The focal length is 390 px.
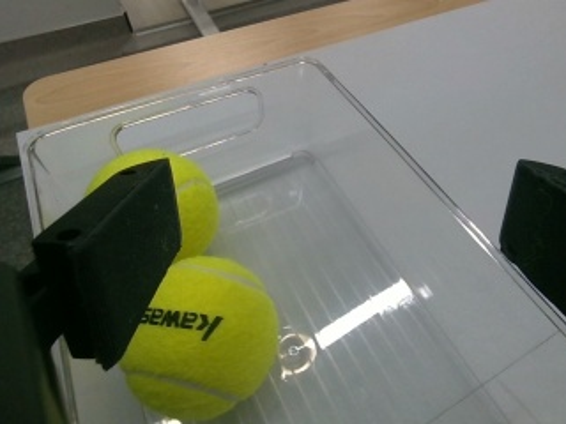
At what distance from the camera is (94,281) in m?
0.068

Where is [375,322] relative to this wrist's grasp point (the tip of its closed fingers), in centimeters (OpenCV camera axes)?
(3.6, 6.4, 9.6)

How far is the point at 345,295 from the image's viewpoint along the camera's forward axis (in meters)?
0.212

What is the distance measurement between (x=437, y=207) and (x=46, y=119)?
329 mm

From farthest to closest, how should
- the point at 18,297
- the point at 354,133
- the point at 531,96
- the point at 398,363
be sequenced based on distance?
the point at 531,96 > the point at 354,133 > the point at 398,363 > the point at 18,297

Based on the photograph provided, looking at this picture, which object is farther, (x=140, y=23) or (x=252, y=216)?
(x=140, y=23)

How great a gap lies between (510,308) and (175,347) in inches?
7.00

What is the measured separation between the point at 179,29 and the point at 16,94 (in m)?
0.651

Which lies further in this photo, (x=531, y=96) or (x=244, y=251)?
(x=531, y=96)

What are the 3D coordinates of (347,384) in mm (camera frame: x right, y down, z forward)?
(32, 85, 186)

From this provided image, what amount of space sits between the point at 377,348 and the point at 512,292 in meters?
0.089

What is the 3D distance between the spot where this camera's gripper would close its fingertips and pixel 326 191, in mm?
150

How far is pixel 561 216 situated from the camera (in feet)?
0.241

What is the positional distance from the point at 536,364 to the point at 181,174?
0.206 m

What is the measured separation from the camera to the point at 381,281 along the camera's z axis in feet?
0.712

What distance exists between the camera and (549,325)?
7.83 inches

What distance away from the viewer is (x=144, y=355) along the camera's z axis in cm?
15.0

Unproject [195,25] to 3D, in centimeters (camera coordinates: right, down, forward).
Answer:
(-36.3, -78.4, 164.3)

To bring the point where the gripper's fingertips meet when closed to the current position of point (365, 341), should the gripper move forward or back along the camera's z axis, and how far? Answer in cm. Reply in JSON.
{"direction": "forward", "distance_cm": 9.1}

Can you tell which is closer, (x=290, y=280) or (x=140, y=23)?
(x=290, y=280)

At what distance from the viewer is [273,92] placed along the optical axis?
23.4 cm

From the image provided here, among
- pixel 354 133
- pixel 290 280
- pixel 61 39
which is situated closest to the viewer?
pixel 290 280

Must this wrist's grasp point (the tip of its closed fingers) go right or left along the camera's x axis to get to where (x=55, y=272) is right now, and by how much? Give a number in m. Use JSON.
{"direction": "left", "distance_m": 0.052}

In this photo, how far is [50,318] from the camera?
6.7 centimetres

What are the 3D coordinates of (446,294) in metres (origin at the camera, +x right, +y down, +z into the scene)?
(0.094, 0.047, 0.211)

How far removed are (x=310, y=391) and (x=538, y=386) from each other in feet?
0.379

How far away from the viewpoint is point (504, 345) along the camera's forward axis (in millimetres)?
194
